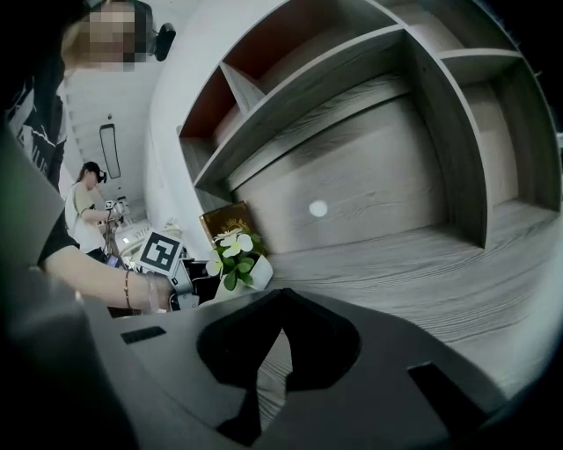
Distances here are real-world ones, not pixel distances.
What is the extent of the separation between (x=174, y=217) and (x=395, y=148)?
156.8 centimetres

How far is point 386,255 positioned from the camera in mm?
207

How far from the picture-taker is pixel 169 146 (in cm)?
73.0

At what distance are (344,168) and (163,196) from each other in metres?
1.718

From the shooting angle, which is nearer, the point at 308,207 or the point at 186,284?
the point at 186,284

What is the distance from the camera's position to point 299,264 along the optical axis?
0.324m

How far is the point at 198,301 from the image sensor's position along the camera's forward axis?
19.5cm

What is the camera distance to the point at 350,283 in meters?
0.191

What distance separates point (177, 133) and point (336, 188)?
1.914 feet

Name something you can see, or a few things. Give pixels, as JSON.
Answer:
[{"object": "white pot", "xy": [254, 274]}]

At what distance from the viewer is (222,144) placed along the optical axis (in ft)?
0.848

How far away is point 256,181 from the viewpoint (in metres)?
0.407

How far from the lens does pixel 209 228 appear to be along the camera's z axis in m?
0.365

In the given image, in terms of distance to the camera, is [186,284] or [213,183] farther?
[213,183]

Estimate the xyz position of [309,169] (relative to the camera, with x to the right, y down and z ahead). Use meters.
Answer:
(0.066, -0.136, 0.310)

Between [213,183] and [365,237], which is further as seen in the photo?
[213,183]

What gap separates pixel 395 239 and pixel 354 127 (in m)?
0.252

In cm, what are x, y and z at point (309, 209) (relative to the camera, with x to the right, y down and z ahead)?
(7.2, -4.0, 35.0)
